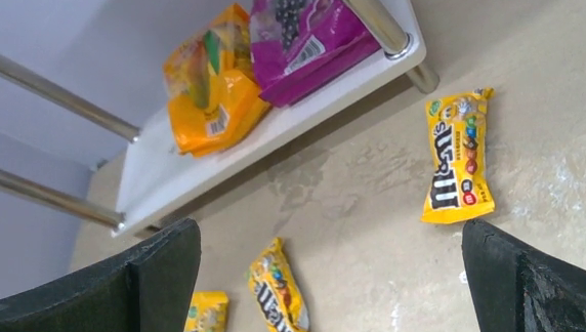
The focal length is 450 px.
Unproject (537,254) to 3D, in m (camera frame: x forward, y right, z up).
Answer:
(0.101, 0.059, -0.021)

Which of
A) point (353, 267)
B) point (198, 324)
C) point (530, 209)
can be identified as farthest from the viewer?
point (198, 324)

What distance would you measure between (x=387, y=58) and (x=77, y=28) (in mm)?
546

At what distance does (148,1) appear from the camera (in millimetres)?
700

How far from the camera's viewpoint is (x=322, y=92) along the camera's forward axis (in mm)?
460

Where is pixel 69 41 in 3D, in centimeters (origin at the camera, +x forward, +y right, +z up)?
(75.7, -35.8, 19.9)

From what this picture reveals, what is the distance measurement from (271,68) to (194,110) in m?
0.121

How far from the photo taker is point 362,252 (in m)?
0.423

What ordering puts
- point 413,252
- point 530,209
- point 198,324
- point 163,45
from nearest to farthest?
point 530,209 < point 413,252 < point 198,324 < point 163,45

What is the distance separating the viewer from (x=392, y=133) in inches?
18.09

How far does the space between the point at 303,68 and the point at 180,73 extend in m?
0.194

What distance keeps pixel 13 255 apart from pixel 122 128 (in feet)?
1.134

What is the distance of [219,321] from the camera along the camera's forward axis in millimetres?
501

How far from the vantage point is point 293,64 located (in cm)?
44.6

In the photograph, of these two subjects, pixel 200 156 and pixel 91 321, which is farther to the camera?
pixel 200 156

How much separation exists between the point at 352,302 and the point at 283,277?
0.263 feet

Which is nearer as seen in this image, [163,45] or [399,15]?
[399,15]

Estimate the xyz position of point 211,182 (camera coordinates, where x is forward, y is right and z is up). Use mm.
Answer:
(551, -97, -21)

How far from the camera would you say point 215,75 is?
20.49 inches

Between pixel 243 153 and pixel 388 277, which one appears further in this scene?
pixel 243 153

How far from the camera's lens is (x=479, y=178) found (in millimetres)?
351

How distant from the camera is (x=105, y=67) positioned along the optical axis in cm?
80.1

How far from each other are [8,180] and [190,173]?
208 millimetres
